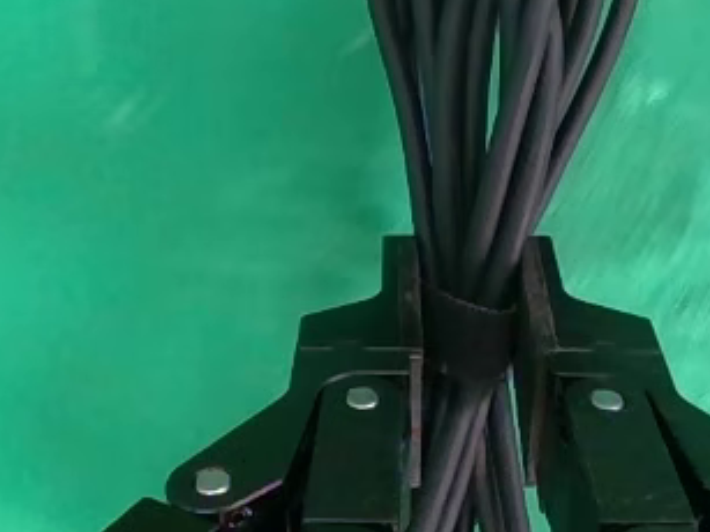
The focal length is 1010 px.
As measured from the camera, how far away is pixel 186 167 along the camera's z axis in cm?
20.8

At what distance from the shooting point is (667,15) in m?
0.20

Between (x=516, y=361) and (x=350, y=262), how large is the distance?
0.213 feet

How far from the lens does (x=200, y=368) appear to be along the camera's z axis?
21.5cm

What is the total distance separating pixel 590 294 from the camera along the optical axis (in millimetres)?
208

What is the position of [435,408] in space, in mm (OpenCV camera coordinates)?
(13, 22, 155)

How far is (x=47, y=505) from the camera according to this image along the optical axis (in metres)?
0.22

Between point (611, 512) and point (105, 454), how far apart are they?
5.76 inches

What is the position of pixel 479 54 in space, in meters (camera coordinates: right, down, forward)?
(0.018, -0.031, 0.147)

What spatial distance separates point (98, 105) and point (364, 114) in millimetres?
54

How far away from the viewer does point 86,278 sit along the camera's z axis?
0.703 ft

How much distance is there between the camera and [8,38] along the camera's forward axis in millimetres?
206

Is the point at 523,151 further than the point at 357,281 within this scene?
No

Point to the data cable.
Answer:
[491,35]

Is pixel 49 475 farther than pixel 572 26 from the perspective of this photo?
Yes

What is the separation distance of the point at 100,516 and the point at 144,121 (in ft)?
0.28

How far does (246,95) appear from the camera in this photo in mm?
204
